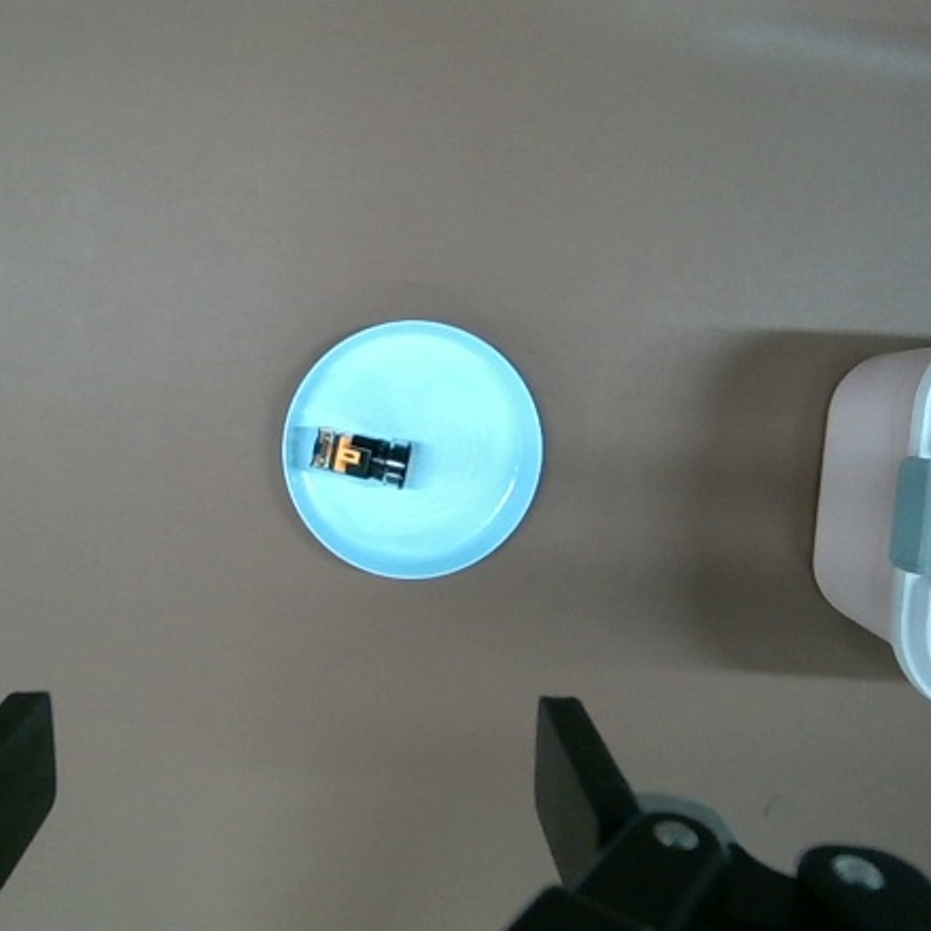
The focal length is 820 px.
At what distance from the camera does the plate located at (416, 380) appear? around 60.3 centimeters
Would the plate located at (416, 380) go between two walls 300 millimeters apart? yes
